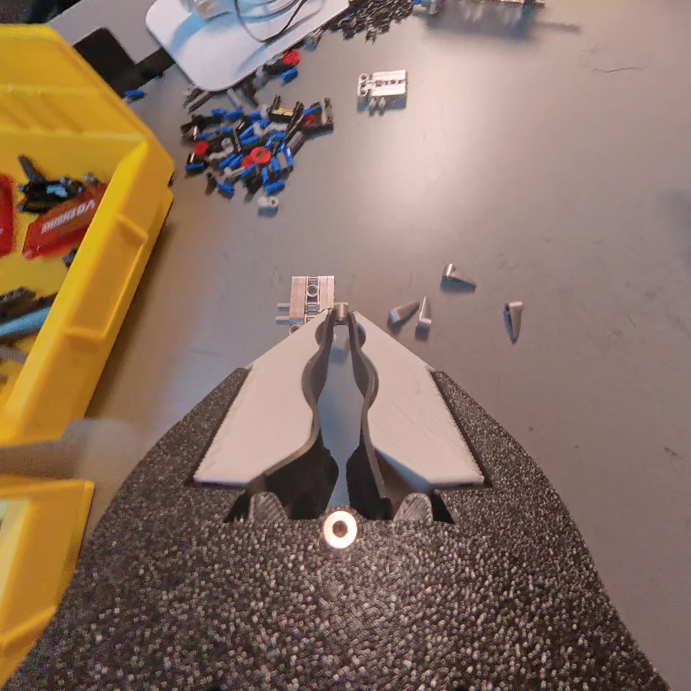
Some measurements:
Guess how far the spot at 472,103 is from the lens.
22.6 centimeters.
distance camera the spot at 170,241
23.3 centimeters.
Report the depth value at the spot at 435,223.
20.6 centimeters.
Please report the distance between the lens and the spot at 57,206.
23.5 centimeters.
